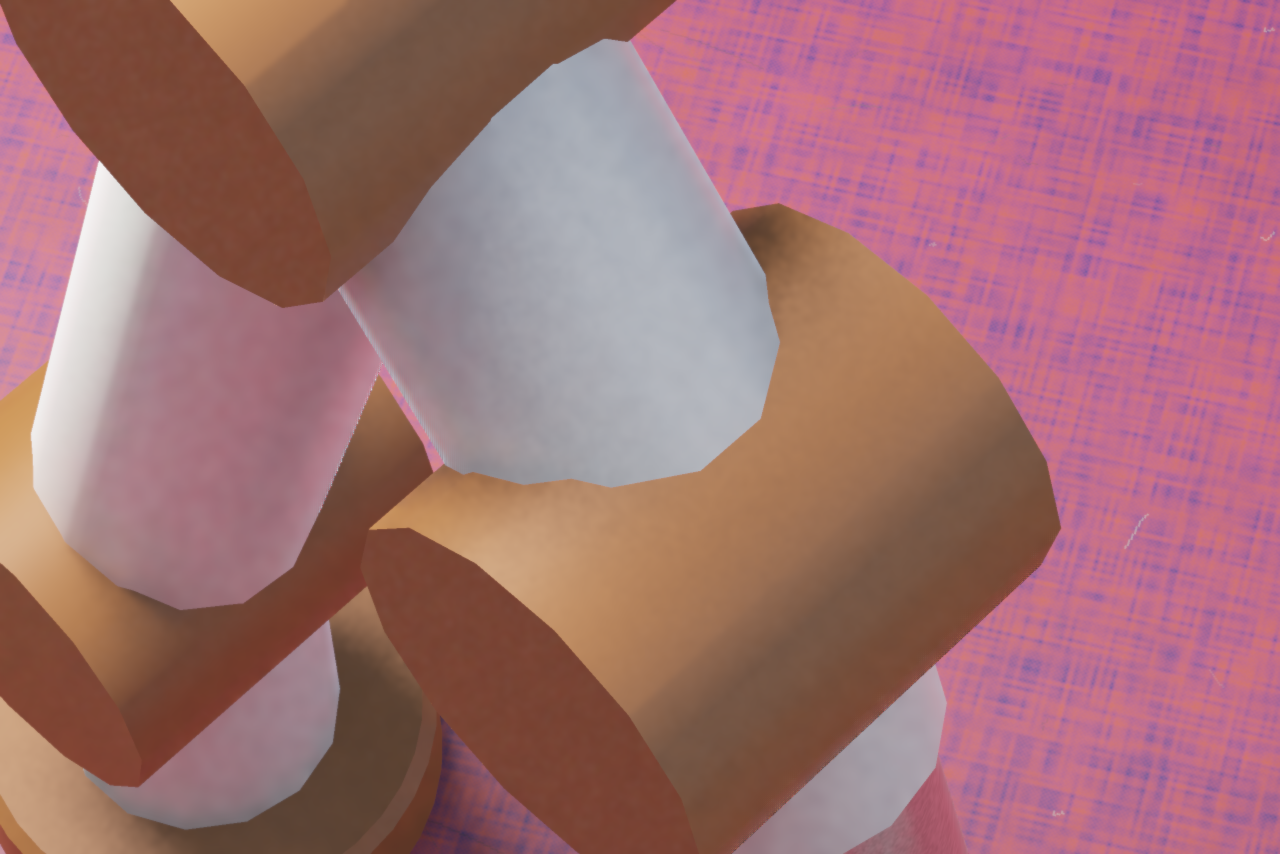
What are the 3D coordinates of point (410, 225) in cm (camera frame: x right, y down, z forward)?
(-4.8, -4.2, 115.1)

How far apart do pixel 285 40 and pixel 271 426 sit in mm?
256

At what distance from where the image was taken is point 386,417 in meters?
1.51

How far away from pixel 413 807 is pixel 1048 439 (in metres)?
0.24

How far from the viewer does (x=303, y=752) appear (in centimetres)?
161.2

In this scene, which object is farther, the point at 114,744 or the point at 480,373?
the point at 114,744

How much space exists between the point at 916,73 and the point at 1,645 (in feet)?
1.35

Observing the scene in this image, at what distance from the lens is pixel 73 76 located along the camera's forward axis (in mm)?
1170

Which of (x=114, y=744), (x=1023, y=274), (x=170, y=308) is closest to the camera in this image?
(x=170, y=308)

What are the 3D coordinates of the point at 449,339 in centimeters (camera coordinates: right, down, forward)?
(-4.0, -1.9, 116.4)

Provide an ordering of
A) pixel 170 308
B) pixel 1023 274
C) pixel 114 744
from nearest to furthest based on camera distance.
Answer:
pixel 170 308, pixel 114 744, pixel 1023 274

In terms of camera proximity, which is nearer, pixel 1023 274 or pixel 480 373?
pixel 480 373

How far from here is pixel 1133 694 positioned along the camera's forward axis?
1.67m

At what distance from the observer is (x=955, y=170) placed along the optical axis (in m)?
1.77

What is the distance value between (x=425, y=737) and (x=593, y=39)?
51.2 cm

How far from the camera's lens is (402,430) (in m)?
1.52

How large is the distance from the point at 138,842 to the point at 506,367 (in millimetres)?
488

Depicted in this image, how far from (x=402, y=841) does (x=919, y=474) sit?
479 mm

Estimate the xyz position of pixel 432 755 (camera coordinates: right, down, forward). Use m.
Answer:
(-0.062, 0.098, 1.638)

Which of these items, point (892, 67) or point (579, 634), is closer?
point (579, 634)

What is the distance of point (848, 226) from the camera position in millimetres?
1761

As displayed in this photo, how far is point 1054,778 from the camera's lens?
1.66 metres

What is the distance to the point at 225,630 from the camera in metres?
1.50
